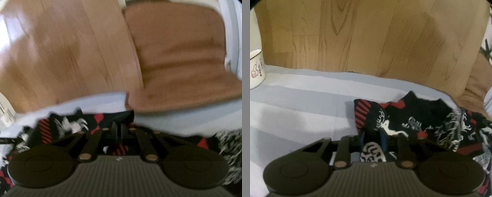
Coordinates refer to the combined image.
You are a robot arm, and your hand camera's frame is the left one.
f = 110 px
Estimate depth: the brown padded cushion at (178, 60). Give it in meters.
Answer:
0.291 meters.
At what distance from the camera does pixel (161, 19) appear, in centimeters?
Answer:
24.1 centimeters.
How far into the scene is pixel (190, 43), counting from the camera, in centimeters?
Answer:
26.8 centimeters.
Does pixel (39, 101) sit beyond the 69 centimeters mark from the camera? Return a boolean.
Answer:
False
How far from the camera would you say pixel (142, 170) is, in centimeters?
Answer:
4.5 centimeters.
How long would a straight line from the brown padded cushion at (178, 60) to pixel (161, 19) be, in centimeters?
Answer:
13.1 centimeters.
